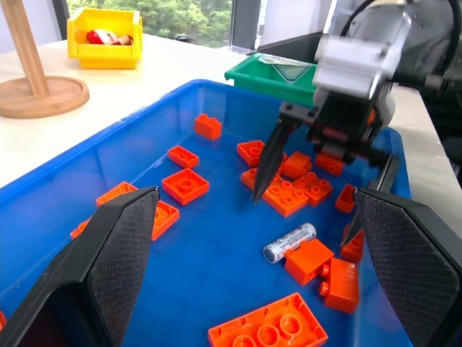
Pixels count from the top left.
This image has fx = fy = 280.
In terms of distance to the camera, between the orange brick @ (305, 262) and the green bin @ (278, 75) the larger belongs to the green bin.
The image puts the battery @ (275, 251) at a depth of 20.5 cm.
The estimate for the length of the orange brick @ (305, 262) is 3.3 cm.
